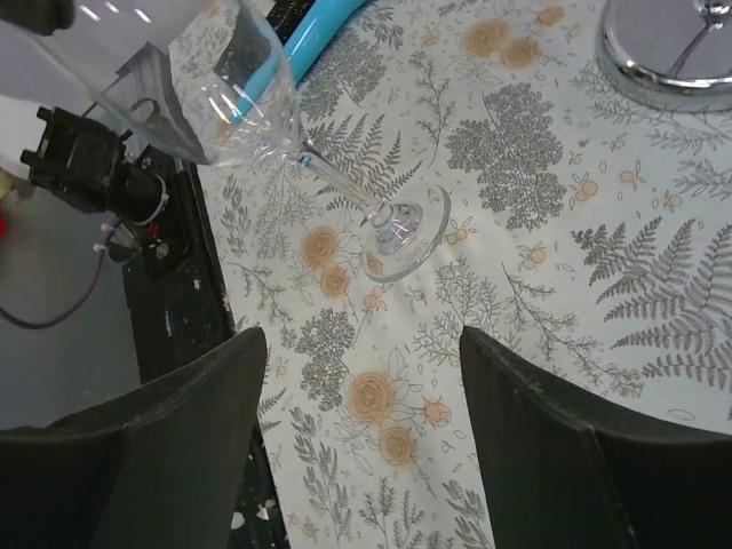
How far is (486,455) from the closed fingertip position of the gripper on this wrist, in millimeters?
53

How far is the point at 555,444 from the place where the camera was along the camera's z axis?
0.248 ft

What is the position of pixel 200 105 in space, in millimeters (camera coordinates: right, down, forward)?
(-67, -70, 181)

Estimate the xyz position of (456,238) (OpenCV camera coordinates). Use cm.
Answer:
(7.1, -3.2, 35.4)

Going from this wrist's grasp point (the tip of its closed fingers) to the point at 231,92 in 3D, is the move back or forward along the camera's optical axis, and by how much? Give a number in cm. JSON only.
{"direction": "forward", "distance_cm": 3.3}

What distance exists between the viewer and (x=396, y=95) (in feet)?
1.397

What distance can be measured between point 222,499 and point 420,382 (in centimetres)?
24.1

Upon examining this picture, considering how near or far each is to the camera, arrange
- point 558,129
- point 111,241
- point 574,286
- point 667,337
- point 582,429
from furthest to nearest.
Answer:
point 111,241 → point 558,129 → point 574,286 → point 667,337 → point 582,429

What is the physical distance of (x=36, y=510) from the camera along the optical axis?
0.169 ft

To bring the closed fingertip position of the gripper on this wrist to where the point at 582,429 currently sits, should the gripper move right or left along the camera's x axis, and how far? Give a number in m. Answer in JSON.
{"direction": "right", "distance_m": 0.034}

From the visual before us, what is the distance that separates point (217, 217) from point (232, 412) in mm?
420

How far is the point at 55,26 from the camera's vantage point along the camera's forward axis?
0.499 ft

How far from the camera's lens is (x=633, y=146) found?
1.017 ft

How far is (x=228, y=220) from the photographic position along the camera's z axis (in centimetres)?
48.8

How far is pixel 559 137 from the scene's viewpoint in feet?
1.105

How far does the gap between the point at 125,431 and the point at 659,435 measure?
0.251 ft

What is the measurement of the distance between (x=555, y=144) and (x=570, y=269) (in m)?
0.100

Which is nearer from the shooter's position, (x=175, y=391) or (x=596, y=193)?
(x=175, y=391)

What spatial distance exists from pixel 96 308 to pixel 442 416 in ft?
1.531

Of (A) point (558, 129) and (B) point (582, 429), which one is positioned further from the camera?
(A) point (558, 129)

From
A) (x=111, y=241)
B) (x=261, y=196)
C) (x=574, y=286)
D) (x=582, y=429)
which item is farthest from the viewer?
(x=111, y=241)

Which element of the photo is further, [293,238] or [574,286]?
[293,238]

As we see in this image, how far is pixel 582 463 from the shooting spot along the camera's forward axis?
6.6 centimetres

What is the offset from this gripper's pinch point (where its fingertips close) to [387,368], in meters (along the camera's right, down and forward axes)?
(0.017, 0.050, 0.201)

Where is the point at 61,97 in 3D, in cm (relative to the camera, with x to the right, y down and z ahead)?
(-48.7, -29.0, 70.9)

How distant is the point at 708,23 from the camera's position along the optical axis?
292mm

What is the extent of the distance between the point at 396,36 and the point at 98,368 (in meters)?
0.497
